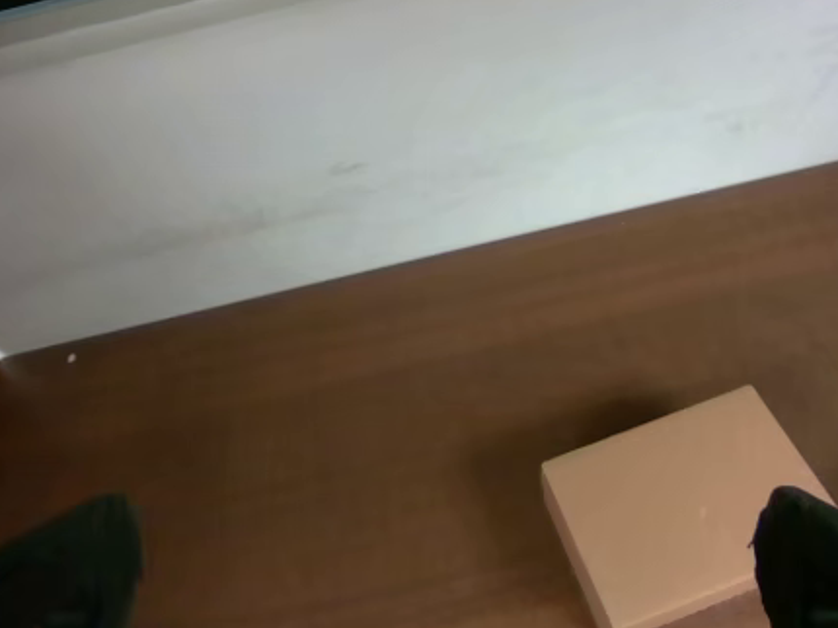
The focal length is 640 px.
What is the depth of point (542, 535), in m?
0.599
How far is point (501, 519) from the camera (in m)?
0.613
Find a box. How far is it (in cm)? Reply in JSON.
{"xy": [659, 492], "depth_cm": 50.3}
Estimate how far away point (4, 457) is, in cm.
73.6
